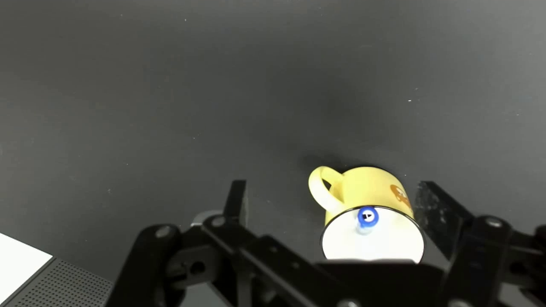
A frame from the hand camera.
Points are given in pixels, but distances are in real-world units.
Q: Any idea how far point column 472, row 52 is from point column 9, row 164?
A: 59.8cm.
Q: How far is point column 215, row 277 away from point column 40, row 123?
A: 41.8cm.
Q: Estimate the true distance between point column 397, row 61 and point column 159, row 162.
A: 30.2cm.
